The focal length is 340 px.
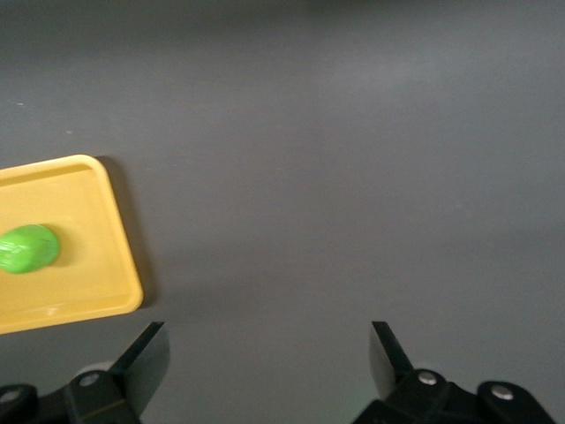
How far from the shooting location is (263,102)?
510 mm

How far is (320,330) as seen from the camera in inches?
23.17

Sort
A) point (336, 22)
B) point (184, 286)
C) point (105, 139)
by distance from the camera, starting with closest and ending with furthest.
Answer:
point (336, 22)
point (105, 139)
point (184, 286)

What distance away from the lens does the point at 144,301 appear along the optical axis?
1.906 feet

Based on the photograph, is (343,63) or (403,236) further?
(403,236)

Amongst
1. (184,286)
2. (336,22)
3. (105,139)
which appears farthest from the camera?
(184,286)

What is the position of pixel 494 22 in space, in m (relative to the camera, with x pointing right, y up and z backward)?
(0.300, 0.273, -0.484)

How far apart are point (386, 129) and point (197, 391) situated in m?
0.56

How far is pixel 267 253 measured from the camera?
1.839 ft

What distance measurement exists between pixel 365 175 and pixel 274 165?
14.2 cm

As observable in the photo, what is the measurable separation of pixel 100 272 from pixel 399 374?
1.898ft

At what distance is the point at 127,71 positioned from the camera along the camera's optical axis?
503 millimetres

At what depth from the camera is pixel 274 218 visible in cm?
54.8

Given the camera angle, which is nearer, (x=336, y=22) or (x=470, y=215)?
(x=336, y=22)

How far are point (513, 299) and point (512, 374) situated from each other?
0.14m

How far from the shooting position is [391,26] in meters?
0.49

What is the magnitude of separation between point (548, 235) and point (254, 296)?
0.49 m

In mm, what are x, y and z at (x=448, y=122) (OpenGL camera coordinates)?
(248, 138, -513)

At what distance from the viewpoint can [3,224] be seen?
21.96 inches

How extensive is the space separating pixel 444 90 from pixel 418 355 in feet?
1.45

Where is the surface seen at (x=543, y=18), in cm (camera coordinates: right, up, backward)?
(36.7, 27.7, -48.2)

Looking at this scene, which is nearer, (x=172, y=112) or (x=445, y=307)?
(x=172, y=112)

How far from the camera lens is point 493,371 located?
0.60m
